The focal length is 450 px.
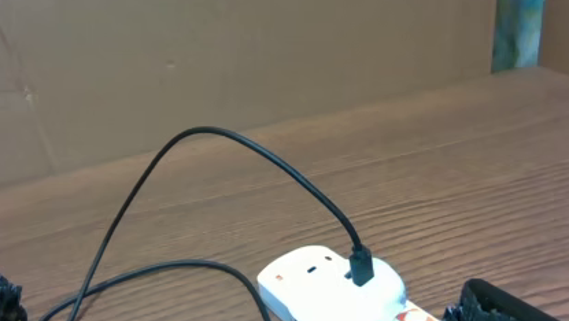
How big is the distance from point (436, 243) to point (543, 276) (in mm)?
77

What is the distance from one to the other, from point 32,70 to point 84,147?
4.85 inches

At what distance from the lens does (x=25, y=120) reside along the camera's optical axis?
1.859 feet

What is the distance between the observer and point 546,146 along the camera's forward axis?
1.670 feet

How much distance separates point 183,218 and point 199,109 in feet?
0.67

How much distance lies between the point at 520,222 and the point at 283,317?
22.3cm

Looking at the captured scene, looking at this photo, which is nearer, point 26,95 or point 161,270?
point 161,270

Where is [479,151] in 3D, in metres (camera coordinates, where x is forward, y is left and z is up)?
(0.514, -0.214, 0.011)

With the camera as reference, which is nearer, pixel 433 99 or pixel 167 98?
pixel 167 98

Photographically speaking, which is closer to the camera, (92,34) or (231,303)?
(231,303)

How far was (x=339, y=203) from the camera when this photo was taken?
456 mm

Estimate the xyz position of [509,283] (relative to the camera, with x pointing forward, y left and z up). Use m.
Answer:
(0.343, -0.162, -0.089)

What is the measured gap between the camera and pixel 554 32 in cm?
67.5

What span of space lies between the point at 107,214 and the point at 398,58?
1.497 feet

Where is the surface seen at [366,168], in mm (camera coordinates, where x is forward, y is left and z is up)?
(512, -91, -8)

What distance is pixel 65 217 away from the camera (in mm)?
496

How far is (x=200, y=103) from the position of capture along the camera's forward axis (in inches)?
24.31

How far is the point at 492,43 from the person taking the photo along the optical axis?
0.69m

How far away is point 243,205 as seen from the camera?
476 millimetres

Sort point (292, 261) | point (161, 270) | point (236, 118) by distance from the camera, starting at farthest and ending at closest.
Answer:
point (236, 118), point (161, 270), point (292, 261)

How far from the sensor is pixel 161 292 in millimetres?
371

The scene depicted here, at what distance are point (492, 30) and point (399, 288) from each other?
544 millimetres

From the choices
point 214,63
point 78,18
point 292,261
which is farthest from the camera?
point 214,63
